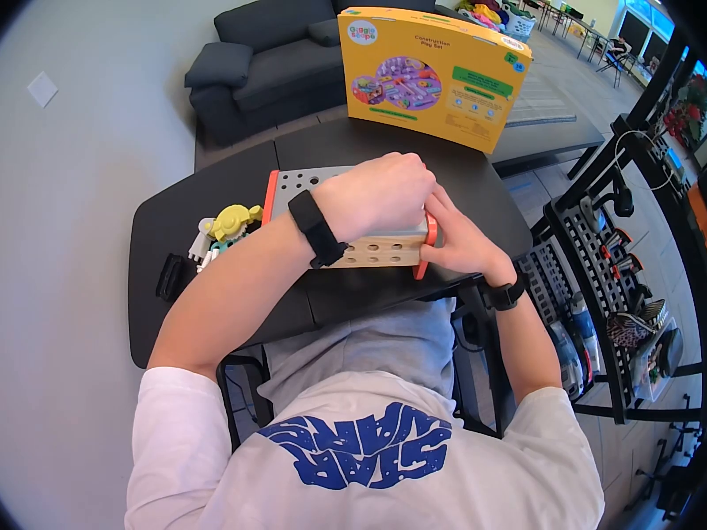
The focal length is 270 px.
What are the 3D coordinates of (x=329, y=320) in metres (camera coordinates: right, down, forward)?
(-0.046, 0.107, 0.512)

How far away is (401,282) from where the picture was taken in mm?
507

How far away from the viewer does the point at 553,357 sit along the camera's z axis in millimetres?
309

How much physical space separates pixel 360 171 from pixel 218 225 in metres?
0.41

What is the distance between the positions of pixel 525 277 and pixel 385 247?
0.692 feet

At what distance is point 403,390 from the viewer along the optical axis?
398mm

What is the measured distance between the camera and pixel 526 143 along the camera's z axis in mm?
963

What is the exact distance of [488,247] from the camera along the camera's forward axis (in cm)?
32.8

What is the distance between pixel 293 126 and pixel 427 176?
1601 millimetres

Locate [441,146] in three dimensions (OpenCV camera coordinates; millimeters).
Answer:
(236, -316, 648)

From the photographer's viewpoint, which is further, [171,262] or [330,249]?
[171,262]

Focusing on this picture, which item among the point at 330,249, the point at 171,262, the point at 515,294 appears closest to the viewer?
the point at 330,249

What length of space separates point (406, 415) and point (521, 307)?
21.0 centimetres

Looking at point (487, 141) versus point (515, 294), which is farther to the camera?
point (487, 141)

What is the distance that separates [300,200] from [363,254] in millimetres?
202

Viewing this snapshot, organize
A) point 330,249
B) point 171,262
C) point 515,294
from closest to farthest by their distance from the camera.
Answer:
point 330,249 < point 515,294 < point 171,262

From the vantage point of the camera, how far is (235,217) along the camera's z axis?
0.52m

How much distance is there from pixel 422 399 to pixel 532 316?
222 millimetres

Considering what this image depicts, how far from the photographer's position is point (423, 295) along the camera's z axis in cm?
51.8

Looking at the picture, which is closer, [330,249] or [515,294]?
[330,249]

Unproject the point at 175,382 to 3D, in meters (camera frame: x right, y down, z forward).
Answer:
(-0.155, 0.103, 0.182)

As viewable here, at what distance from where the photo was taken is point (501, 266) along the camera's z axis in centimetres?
32.2

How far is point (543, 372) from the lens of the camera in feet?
1.01
